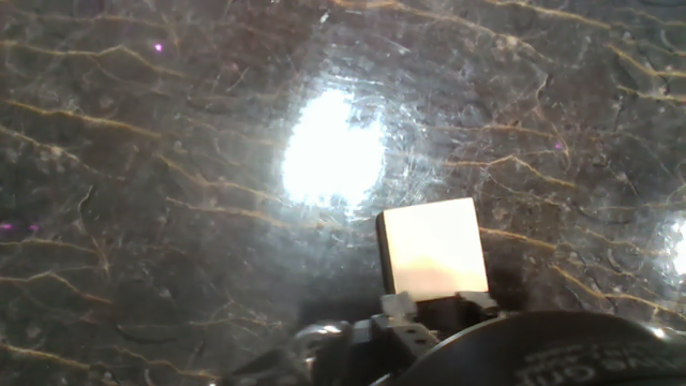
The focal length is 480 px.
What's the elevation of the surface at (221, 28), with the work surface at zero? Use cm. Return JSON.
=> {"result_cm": 0.0}
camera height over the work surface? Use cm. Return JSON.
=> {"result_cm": 30.6}
